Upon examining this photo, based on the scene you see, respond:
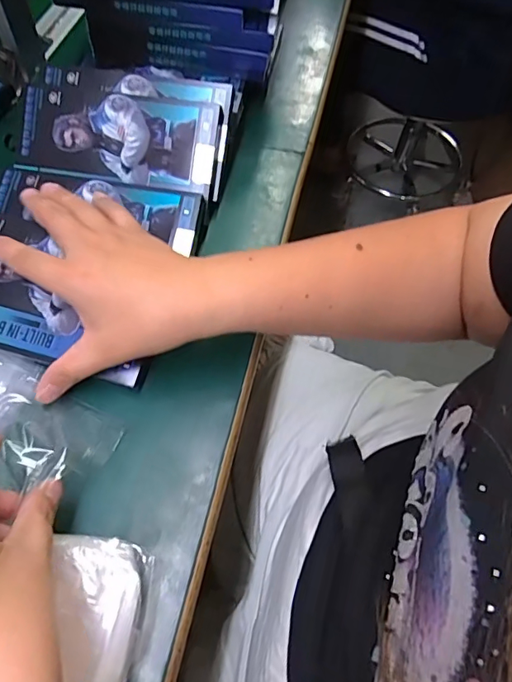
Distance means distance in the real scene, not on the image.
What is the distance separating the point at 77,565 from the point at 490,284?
273mm

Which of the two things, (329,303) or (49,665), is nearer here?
(49,665)

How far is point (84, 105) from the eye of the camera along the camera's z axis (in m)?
0.38

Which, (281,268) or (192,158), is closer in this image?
(281,268)

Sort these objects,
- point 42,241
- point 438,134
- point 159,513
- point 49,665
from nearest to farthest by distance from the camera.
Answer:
point 49,665 < point 159,513 < point 42,241 < point 438,134

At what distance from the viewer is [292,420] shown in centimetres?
49.6

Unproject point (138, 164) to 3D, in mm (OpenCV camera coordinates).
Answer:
(-95, -143, 389)

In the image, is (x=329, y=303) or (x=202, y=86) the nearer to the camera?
(x=329, y=303)

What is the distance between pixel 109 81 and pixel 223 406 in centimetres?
28.6

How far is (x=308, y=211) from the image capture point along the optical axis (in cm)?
144.7

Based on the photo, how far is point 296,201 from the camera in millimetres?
443

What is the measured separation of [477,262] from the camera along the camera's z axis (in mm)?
294

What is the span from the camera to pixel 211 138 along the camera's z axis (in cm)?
38.7

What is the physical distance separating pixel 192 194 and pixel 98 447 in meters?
0.20

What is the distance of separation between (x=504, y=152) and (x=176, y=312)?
3.601 ft

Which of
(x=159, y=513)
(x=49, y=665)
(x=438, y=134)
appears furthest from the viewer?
(x=438, y=134)

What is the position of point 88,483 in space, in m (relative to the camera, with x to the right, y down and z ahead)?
(-0.102, 0.086, 0.303)

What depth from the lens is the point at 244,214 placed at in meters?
0.42

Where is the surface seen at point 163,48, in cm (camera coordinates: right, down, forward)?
(-8.4, -26.6, 43.1)

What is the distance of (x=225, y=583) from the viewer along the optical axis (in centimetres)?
52.9

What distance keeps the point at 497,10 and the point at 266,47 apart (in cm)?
64.6

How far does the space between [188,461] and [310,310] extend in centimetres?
12.4

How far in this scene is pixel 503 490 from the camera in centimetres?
17.0
